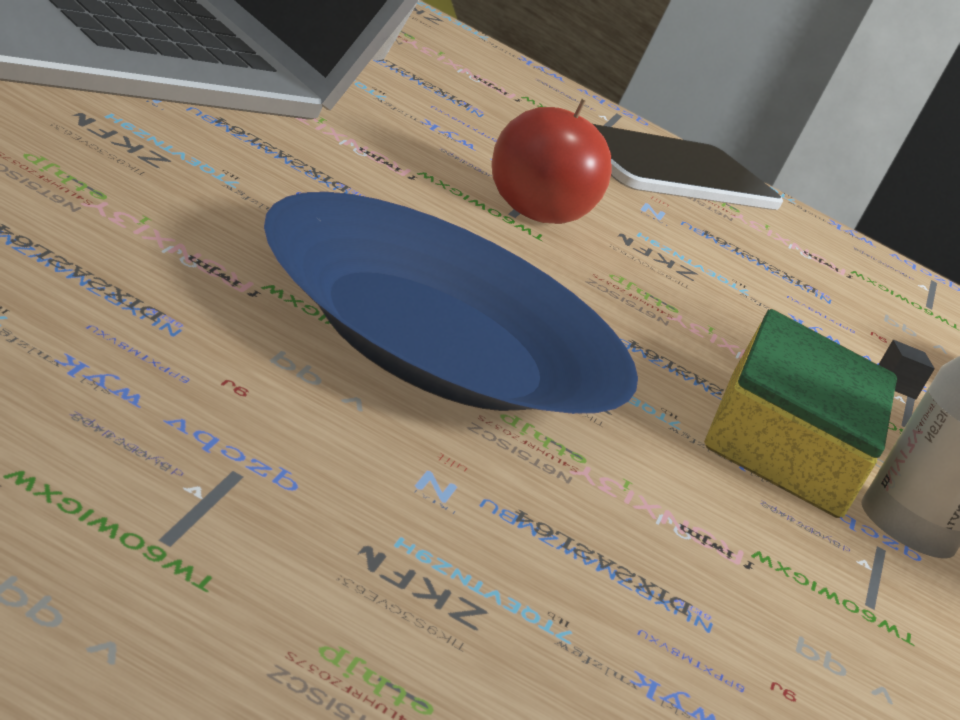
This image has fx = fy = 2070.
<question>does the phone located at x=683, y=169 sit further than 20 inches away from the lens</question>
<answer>yes</answer>
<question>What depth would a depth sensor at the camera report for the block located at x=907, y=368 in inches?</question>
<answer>41.8</answer>
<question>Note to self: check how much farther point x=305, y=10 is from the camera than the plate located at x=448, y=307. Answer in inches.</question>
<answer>6.7</answer>
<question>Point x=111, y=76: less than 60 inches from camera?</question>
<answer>yes</answer>
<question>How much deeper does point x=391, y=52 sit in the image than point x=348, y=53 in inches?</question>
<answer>6.7</answer>
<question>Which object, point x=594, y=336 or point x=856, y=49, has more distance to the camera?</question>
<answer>point x=856, y=49</answer>
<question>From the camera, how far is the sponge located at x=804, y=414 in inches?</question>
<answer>34.4</answer>
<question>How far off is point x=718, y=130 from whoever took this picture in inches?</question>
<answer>140.0</answer>
